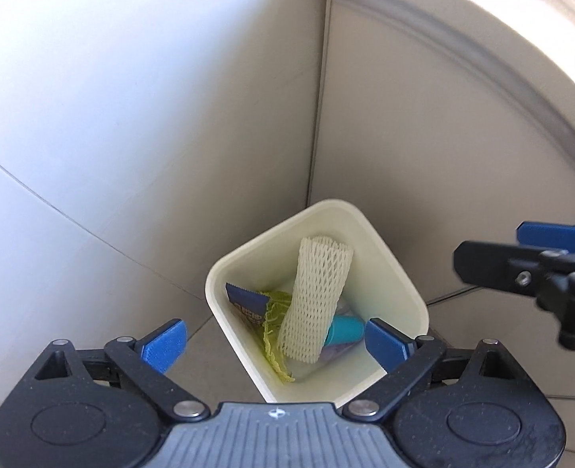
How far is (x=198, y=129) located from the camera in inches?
12.24

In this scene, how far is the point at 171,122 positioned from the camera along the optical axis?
10.78 inches

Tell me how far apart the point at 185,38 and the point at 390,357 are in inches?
11.39

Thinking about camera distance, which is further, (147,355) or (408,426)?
(147,355)

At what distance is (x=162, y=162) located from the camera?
30.2 cm

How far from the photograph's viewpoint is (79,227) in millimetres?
255

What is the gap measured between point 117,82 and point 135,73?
0.061 feet

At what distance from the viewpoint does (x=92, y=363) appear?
2.80 inches

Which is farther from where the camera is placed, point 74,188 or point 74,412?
point 74,188

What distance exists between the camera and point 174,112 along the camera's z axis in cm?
26.7

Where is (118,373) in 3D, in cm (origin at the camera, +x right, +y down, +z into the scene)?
(-5.0, 4.1, 6.9)

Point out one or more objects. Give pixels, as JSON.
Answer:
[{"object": "tiled floor", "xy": [198, 333]}, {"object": "yellow-green leafy scrap", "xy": [274, 321]}, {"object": "cream square trash bin", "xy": [373, 237]}, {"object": "blue wrapper", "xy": [244, 305]}, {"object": "teal cap", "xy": [344, 328]}, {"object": "white foam net sleeve", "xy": [314, 296]}]

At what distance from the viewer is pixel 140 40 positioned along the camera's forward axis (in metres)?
0.181

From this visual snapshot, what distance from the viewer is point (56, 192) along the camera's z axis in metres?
0.206

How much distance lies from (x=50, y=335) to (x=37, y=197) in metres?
0.233

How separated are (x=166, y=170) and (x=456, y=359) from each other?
0.328m

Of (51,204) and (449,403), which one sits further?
(51,204)

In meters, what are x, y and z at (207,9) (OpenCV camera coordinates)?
(-0.072, -0.212, 0.206)
